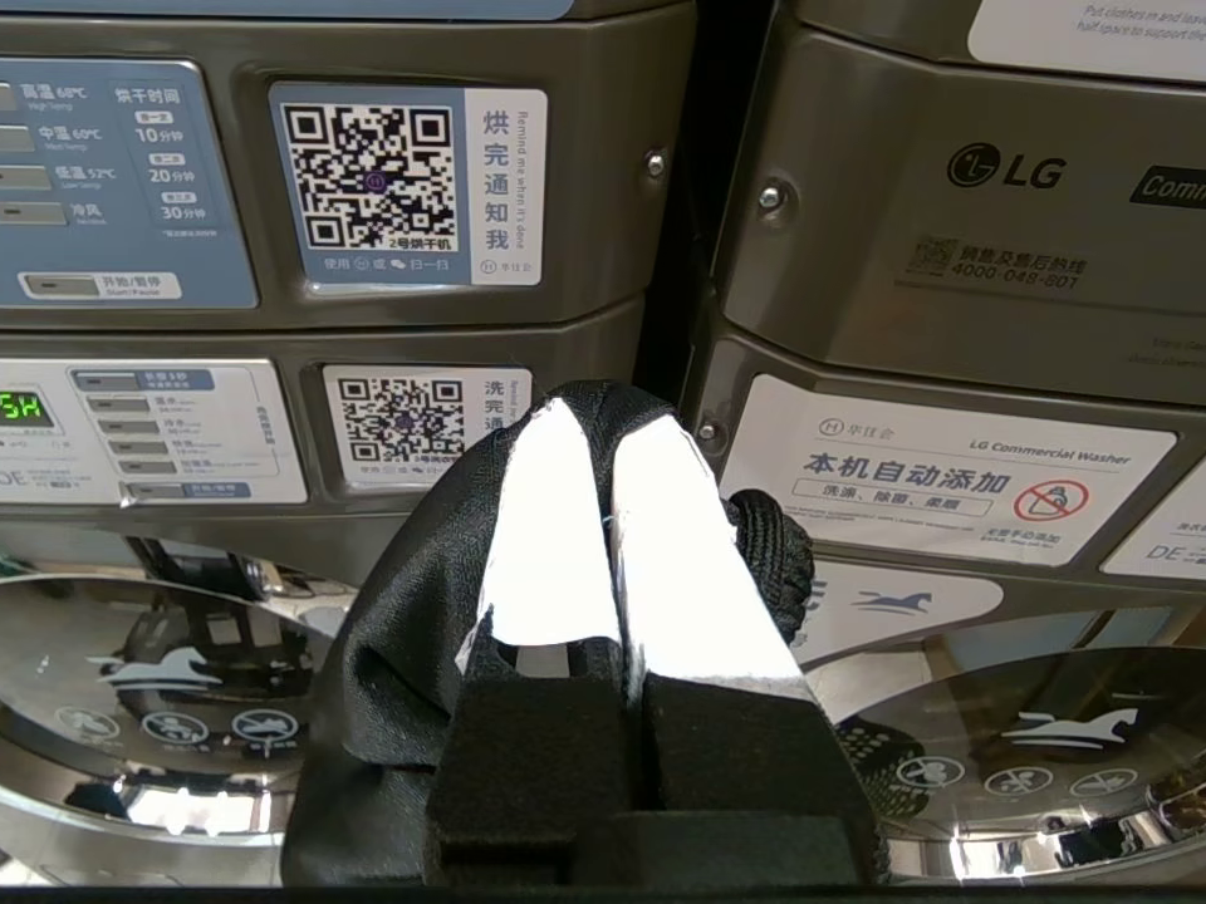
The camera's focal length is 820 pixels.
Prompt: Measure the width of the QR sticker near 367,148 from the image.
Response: Looks like 0.061 meters.

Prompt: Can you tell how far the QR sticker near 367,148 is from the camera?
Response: 0.305 meters from the camera.

